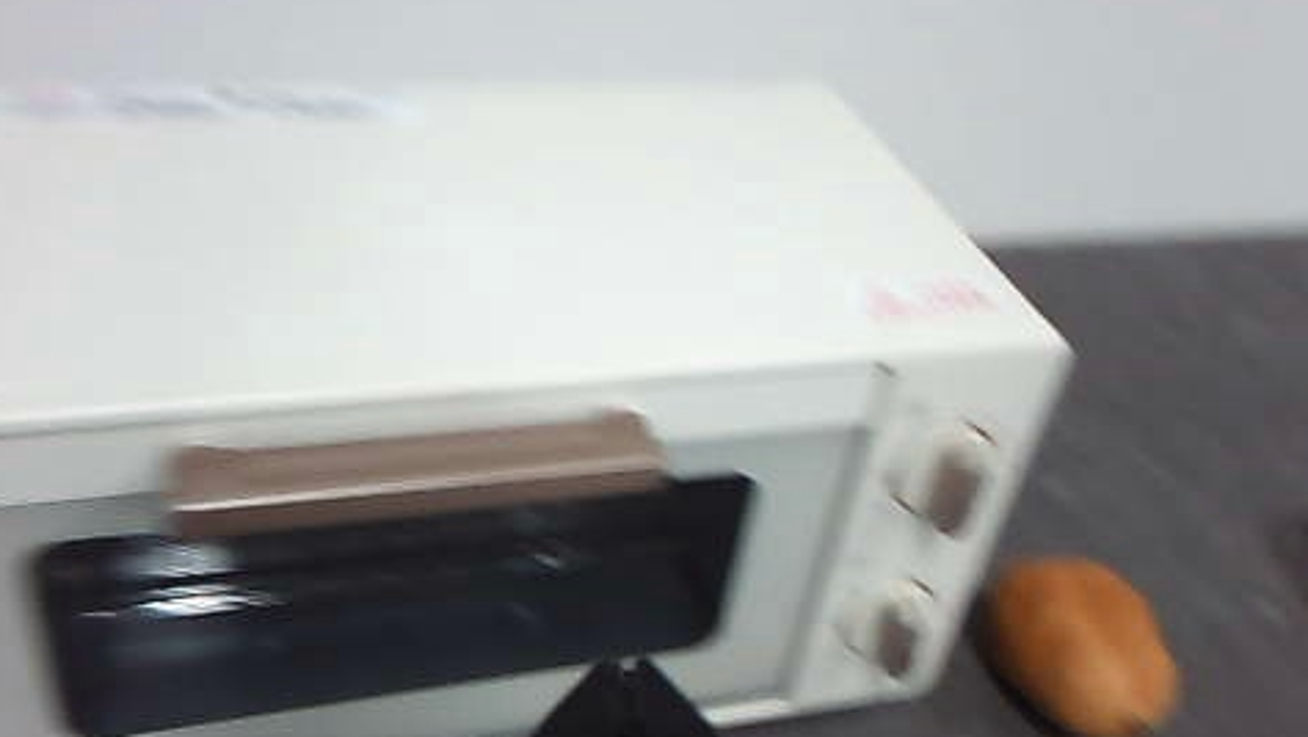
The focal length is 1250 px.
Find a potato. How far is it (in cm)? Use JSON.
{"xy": [1083, 652], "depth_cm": 51.3}
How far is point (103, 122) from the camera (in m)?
0.464
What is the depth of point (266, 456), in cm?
34.1
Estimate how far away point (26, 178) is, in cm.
42.3
